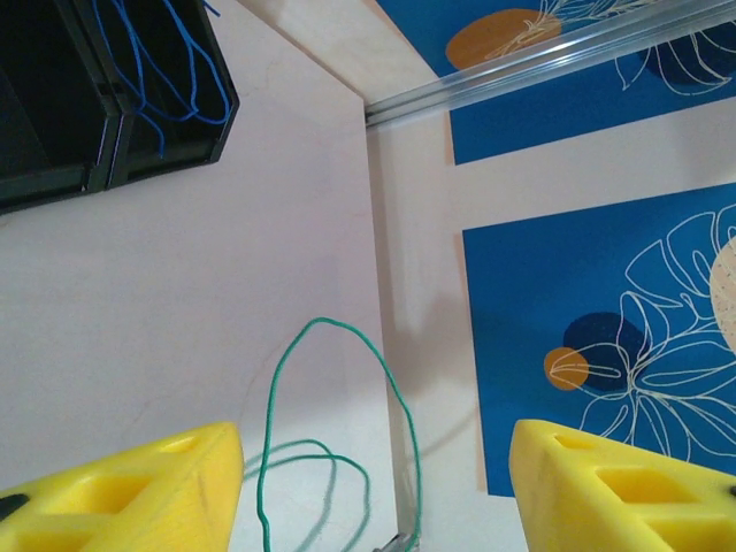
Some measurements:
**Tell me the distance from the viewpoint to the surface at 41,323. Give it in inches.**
12.0 inches.

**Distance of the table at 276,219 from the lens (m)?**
0.534 meters.

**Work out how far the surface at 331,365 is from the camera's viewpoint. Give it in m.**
0.595 meters.

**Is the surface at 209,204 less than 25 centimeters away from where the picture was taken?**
Nope.

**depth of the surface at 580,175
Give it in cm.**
66.5 centimeters.

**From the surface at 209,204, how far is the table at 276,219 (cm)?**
9.9 centimeters.

